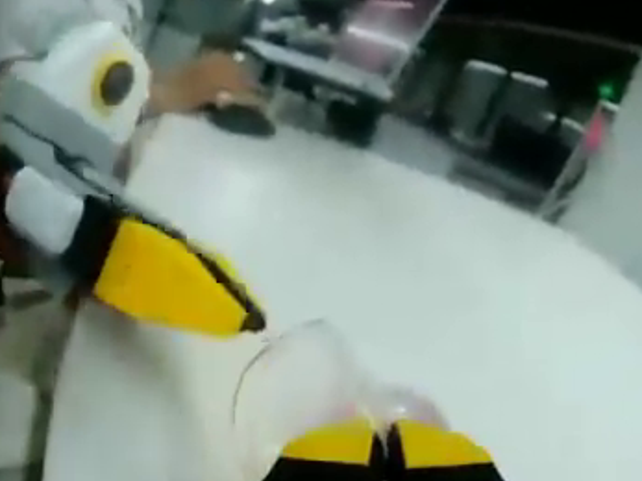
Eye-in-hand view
Q1. Which one's further back, the point at (613, 435) or the point at (444, 160)? Answer in JSON.
A1. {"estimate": "point at (444, 160)"}

Q2. So how far away from us is the point at (576, 245) in this picture? [meters] Answer in JSON.
A2. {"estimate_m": 0.93}

Q3. How much greater is the camera distance to the point at (618, 71) than to the point at (554, 276)? [meters] Answer in JSON.
A3. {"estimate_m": 1.82}

